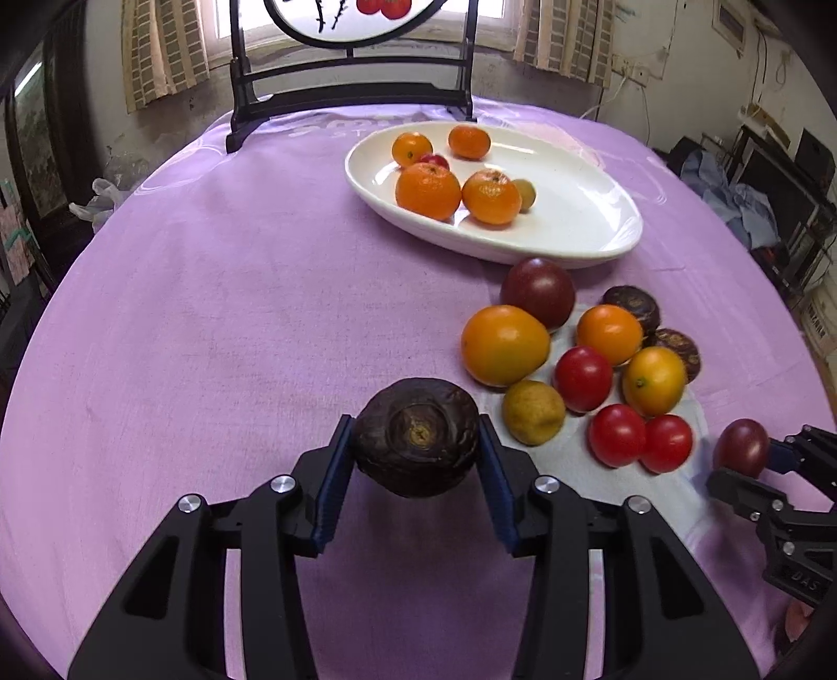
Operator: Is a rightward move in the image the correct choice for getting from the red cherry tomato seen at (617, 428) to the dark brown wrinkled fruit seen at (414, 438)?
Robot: no
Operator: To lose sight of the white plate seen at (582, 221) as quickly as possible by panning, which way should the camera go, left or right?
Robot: left
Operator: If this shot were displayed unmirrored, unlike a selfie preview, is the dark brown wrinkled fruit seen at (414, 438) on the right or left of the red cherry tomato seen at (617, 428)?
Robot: left
